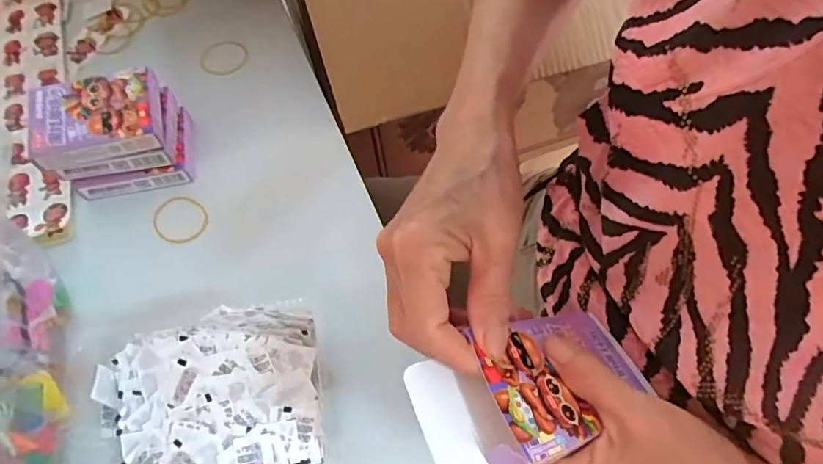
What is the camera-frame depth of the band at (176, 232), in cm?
44.6
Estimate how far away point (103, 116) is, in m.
0.405
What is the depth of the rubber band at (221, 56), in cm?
52.9
